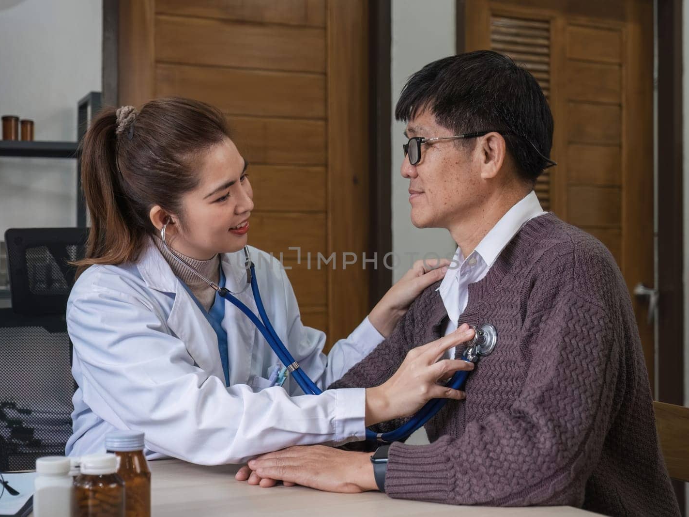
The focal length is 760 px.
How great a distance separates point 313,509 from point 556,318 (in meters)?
0.45

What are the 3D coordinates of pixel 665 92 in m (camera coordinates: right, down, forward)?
(1.38, -0.71, 3.27)

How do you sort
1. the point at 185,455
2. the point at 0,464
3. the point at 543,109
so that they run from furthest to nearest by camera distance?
the point at 0,464 > the point at 543,109 > the point at 185,455

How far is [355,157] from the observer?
2.93 meters

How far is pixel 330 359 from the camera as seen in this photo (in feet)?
5.87

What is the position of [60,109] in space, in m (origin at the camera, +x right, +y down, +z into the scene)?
(-0.94, -0.49, 2.53)

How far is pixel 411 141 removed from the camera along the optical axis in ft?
4.89

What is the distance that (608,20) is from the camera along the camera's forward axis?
3.29m

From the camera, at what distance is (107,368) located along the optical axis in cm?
128

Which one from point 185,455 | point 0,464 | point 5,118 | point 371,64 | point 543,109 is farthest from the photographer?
point 371,64

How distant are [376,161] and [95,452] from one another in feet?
5.73

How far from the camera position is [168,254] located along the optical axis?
60.9 inches

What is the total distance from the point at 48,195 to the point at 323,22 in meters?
1.19

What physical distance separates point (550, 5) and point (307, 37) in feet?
3.49

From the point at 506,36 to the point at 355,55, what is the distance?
66 centimetres

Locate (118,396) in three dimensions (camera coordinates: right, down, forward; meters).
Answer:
(-0.37, 0.23, 1.26)

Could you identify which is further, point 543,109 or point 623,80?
point 623,80

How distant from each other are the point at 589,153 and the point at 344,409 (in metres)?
2.36

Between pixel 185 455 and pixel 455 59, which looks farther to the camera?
pixel 455 59

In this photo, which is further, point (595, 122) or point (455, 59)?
point (595, 122)

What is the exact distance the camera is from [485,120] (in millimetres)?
1430

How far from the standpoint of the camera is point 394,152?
9.31ft

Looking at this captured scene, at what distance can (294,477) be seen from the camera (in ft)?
3.83
